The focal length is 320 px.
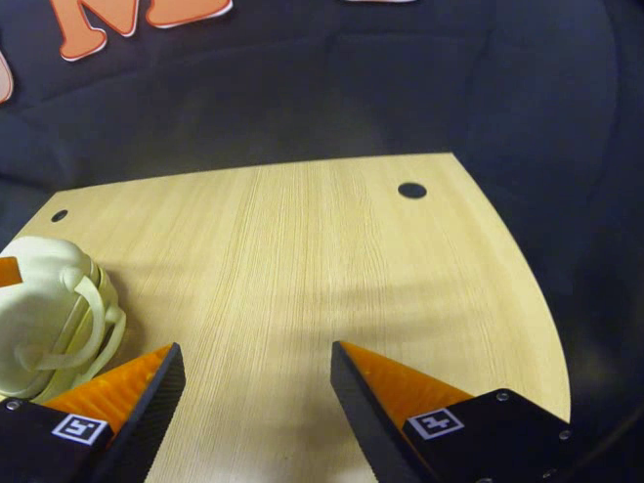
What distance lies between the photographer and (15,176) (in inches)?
24.82

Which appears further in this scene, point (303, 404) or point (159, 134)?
point (159, 134)

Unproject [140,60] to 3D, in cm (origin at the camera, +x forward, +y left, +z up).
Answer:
(43.0, 32.2, 39.0)

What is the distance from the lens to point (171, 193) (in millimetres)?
654

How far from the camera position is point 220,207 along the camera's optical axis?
1.945 ft

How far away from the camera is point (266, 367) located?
0.344m

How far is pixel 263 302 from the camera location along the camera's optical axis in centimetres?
41.9

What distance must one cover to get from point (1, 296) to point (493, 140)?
2.971 ft

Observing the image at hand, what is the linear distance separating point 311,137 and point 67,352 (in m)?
0.608

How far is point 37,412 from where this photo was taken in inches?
2.11

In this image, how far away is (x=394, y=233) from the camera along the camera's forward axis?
1.650ft

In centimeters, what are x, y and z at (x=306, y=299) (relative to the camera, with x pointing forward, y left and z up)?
(42.0, 1.9, -8.8)

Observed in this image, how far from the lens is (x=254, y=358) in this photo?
35.4 centimetres

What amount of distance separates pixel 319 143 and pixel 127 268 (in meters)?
0.477

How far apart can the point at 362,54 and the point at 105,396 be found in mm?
610

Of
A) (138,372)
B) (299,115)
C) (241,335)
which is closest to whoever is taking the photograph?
(138,372)

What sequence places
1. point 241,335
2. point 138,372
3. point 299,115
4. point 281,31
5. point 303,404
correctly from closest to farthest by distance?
point 138,372, point 303,404, point 241,335, point 281,31, point 299,115

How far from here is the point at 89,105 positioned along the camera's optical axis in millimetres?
493

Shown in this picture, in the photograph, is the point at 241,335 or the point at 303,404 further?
the point at 241,335

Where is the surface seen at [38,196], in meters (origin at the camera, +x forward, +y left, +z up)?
(0.702, 0.891, 0.152)

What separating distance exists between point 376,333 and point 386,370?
25.8 cm

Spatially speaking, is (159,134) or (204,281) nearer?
(204,281)

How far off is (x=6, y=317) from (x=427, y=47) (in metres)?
0.758
